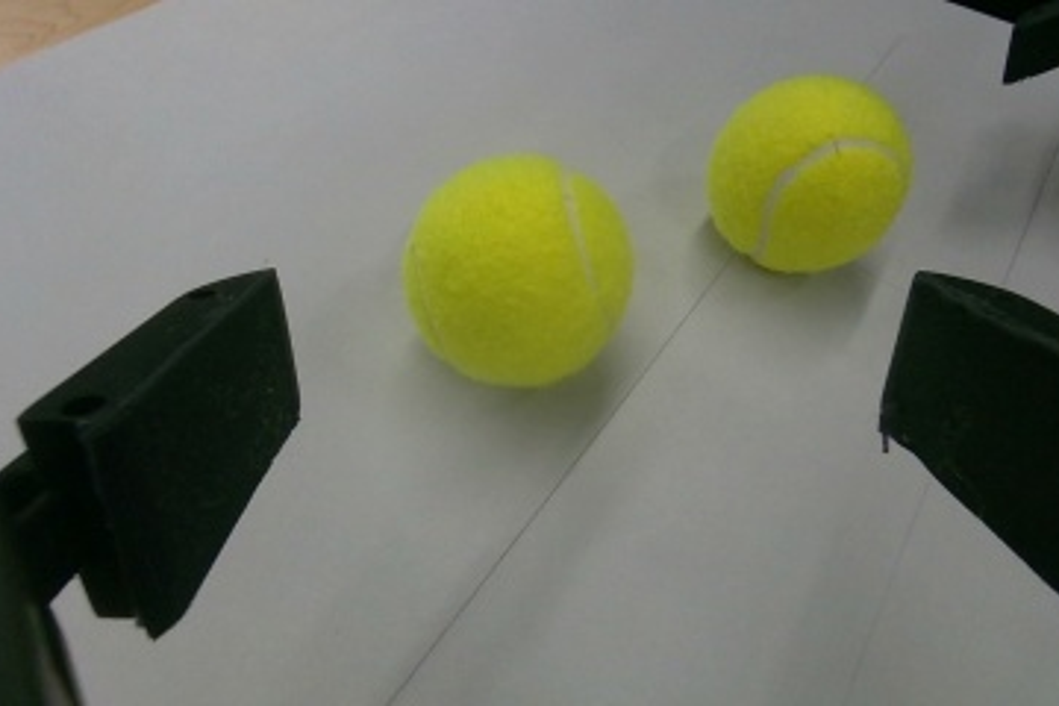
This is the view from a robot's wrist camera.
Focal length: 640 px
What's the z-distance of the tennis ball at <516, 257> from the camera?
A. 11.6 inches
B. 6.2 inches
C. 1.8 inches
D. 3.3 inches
B

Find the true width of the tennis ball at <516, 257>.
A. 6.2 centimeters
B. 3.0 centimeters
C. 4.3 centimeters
A

